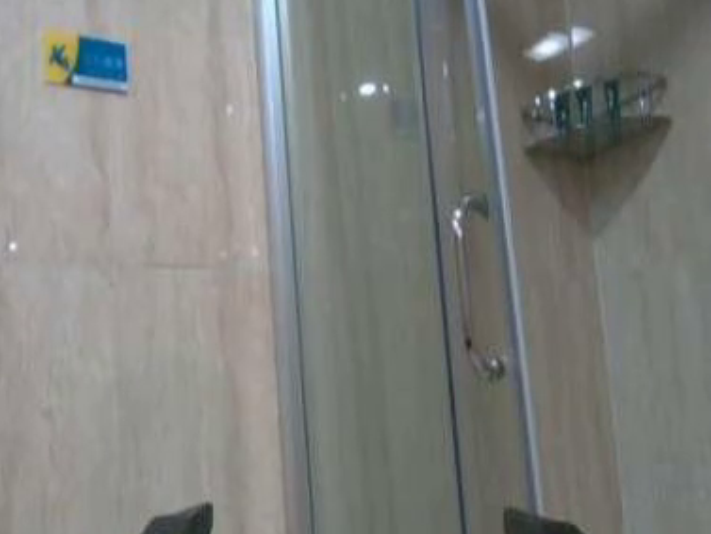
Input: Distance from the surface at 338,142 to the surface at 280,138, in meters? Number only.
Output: 0.107
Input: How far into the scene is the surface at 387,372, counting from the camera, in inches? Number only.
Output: 35.1
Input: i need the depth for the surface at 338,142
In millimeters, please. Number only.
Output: 1132
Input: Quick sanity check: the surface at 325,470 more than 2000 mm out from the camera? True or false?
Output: false
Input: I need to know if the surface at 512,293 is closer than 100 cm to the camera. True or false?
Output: true
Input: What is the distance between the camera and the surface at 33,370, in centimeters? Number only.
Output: 84.8
